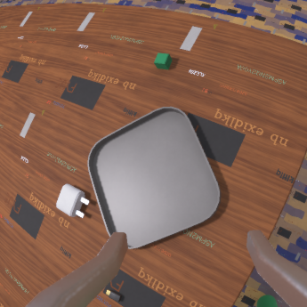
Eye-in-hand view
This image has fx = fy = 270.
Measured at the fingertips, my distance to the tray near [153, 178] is 252 millimeters.
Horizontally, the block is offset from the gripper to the left.
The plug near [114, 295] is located 286 millimeters from the end effector's fingertips.
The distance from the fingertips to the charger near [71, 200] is 307 millimeters.
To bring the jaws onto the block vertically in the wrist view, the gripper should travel 143 millimeters up.
